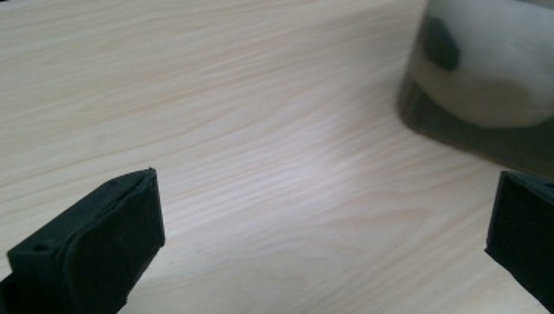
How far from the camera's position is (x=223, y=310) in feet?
0.611

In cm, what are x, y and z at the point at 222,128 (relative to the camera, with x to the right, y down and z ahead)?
(-4.1, -2.2, 25.9)

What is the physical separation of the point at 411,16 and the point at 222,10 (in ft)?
0.638

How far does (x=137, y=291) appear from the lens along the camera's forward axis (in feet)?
0.633

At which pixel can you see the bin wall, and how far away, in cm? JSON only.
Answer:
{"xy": [510, 80], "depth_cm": 19.1}

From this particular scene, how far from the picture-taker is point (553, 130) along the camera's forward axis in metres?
0.198

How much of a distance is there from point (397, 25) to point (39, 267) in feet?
1.154

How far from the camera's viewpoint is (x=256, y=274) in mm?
197

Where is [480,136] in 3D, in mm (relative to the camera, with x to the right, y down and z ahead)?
(144, -15, 228)

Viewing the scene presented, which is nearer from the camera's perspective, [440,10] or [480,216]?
[440,10]

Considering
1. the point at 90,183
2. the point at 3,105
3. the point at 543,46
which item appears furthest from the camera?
the point at 3,105

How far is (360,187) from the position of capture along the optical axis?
229mm

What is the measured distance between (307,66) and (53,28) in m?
0.242

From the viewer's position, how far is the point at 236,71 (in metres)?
0.293

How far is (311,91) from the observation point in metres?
0.280

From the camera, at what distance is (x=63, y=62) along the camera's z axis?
301 millimetres

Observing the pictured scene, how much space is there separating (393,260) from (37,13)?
39.2 centimetres
